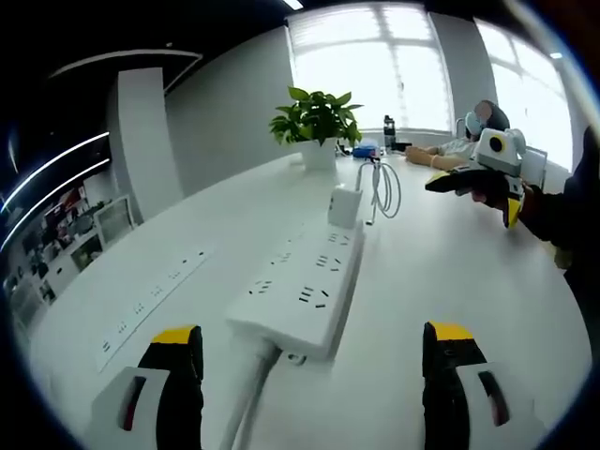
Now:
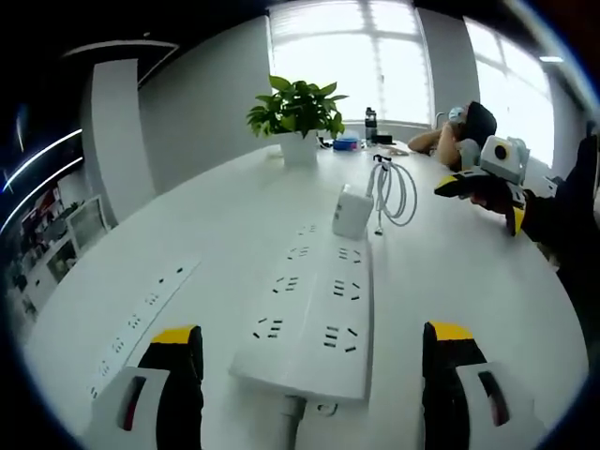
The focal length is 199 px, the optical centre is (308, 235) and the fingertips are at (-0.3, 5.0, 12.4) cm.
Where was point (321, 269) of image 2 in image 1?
[310, 248]
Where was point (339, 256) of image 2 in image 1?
[329, 239]
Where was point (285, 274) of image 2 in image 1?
[282, 252]
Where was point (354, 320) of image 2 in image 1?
[329, 285]
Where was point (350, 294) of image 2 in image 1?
[330, 266]
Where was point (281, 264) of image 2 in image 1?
[281, 246]
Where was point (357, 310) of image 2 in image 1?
[334, 279]
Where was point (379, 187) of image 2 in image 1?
[373, 184]
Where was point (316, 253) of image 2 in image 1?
[310, 236]
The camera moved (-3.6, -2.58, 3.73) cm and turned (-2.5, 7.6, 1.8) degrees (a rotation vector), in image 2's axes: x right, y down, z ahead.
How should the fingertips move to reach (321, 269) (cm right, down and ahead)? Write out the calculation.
In image 1: (310, 248)
Lens distortion: small
Without the rotation = (310, 248) rotated by (2.5, -7.6, -1.8) degrees = (284, 240)
Disparity in x = 284 - 321 = -37 px
Pixels from centre = 284 - 308 = -24 px
Depth = (focal length * move right - pixels from centre * move ahead) / disparity = (199 * (-3.6) - (-24) * 3.73) / (-37) = (-716.4 - (-89.52)) / (-37) = -626.88 / (-37) = 16.9 cm
Right of the camera = (x - centre x) * depth / focal length = (321 - 308) * 16.9 / 199 = 1.1 cm
Down from the camera = (y - centre y) * depth / focal length = (269 - 235) * 16.9 / 199 = 2.9 cm
Offset = (right, down, depth) - fingertips = (1.1, 2.9, 16.9) - (-0.3, 5.0, 12.4) = (1.4, -2.1, 4.5) cm
Between the fingers? no
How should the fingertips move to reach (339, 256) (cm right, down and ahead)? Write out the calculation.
In image 1: (329, 239)
Lens distortion: small
Without the rotation = (329, 239) rotated by (2.5, -7.6, -1.8) degrees = (303, 230)
Disparity in x = 303 - 339 = -36 px
Pixels from centre = 303 - 308 = -5 px
Depth = (focal length * move right - pixels from centre * move ahead) / disparity = (199 * (-3.6) - (-5) * 3.73) / (-36) = (-716.4 - (-18.65)) / (-36) = -697.75 / (-36) = 19.4 cm
Right of the camera = (x - centre x) * depth / focal length = (339 - 308) * 19.4 / 199 = 3.0 cm
Down from the camera = (y - centre y) * depth / focal length = (256 - 235) * 19.4 / 199 = 2.0 cm
Offset = (right, down, depth) - fingertips = (3.0, 2.0, 19.4) - (-0.3, 5.0, 12.4) = (3.3, -3.0, 7.0) cm
Between the fingers? no
